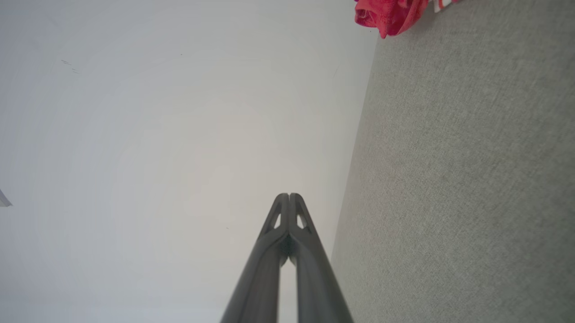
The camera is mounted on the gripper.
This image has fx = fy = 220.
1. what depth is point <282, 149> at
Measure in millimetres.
607 millimetres.
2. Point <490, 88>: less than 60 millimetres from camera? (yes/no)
No.
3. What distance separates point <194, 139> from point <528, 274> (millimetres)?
583 millimetres.
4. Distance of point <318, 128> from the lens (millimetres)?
595 millimetres.
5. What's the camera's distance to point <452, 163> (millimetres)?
155 millimetres.
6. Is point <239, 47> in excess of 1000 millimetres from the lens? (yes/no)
No.
